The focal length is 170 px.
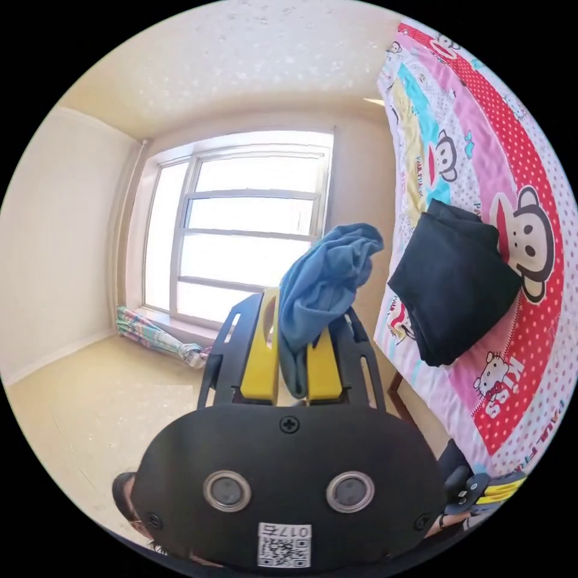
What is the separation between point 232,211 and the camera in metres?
1.383

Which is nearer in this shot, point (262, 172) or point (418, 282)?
point (418, 282)

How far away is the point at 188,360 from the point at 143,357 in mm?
612

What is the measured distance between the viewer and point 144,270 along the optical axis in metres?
1.637

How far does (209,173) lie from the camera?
1.376 m

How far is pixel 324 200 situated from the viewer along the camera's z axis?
3.816 feet

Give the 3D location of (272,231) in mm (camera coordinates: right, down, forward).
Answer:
(-145, -536, 1363)

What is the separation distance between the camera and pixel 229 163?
1.335 meters

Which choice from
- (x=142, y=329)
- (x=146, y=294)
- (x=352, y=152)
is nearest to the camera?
(x=352, y=152)

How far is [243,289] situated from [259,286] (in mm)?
157

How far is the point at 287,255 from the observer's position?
137.0 cm

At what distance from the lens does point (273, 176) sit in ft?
4.286

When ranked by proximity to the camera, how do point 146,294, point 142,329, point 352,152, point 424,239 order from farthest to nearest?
point 146,294, point 142,329, point 352,152, point 424,239

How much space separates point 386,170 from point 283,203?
2.932 feet

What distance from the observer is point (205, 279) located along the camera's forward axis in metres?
1.506

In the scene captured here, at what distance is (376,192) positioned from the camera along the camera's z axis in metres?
0.999

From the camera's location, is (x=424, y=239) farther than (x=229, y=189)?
No

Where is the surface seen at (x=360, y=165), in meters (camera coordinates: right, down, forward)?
(0.538, -0.969, 0.980)

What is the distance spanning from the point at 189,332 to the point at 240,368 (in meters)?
1.641

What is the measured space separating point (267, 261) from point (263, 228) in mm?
291

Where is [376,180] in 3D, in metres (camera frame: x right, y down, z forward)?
(0.641, -0.846, 0.980)

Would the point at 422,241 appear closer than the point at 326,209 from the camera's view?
Yes

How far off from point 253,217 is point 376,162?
111.4cm
